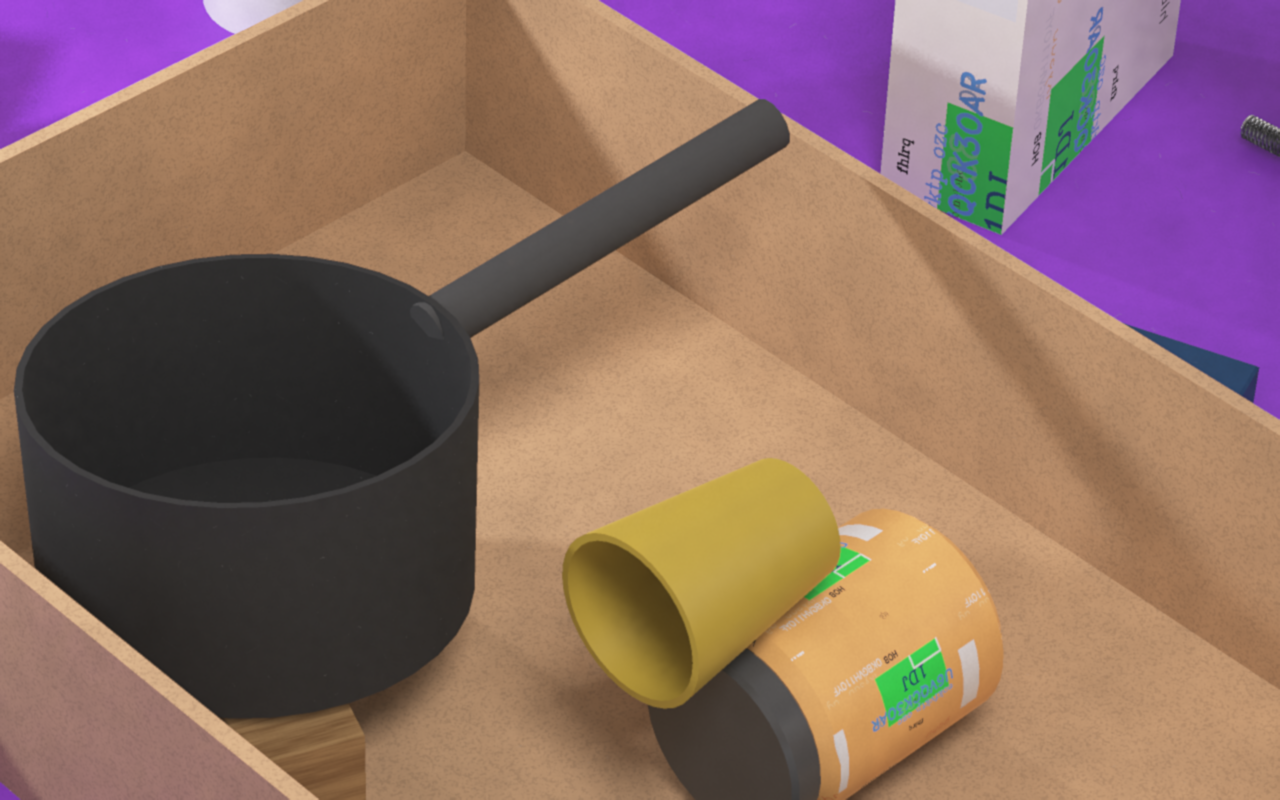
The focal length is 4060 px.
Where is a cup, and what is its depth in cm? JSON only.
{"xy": [710, 572], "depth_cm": 141.0}
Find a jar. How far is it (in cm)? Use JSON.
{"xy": [844, 673], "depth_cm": 146.2}
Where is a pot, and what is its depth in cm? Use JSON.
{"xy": [292, 423], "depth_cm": 159.3}
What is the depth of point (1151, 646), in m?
1.588
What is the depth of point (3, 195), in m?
1.621
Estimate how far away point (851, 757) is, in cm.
146.5
